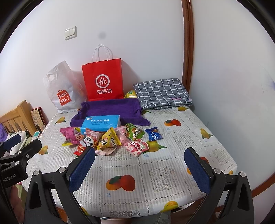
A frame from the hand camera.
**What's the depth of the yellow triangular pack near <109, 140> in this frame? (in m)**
roughly 0.329 metres

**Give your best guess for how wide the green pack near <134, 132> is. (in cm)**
roughly 7.0 centimetres

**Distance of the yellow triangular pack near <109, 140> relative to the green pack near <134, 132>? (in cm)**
roughly 10.3 centimetres

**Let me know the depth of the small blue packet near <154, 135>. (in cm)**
roughly 38.9 centimetres

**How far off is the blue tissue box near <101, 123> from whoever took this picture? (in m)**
roughly 0.387 metres

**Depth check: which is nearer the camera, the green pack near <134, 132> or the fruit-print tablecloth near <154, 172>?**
the fruit-print tablecloth

